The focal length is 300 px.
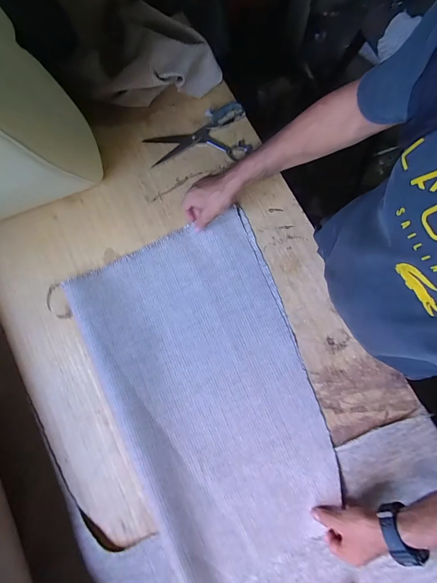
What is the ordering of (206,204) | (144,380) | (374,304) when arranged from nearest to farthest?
(374,304) < (206,204) < (144,380)

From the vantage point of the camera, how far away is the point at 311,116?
0.423 metres

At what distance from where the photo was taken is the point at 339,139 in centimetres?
43.7

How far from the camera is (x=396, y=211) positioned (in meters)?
0.284

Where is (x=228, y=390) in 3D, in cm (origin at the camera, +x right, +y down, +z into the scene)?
(1.9, 19.0, 61.6)

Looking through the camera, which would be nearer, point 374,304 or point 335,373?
point 374,304

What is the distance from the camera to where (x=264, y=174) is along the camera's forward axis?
0.509m

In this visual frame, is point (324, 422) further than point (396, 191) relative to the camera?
Yes

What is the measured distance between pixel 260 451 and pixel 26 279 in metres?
0.595

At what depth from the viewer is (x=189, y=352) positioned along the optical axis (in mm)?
624

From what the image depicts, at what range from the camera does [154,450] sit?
59.9 cm

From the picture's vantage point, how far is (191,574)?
58.1 centimetres

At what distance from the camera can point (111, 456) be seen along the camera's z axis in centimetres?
61.1

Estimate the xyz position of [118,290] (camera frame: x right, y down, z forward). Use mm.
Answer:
(-208, -5, 629)

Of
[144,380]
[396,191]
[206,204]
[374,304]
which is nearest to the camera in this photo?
[396,191]

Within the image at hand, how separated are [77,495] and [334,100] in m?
0.803

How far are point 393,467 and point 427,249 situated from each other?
49.6 centimetres

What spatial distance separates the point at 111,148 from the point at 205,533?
805 millimetres

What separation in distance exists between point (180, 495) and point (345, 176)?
141.6cm

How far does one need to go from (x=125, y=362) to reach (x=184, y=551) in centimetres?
34.8

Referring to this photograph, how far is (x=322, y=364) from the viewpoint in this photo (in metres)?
0.614

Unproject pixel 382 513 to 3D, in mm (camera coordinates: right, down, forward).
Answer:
(240, 322, 478)
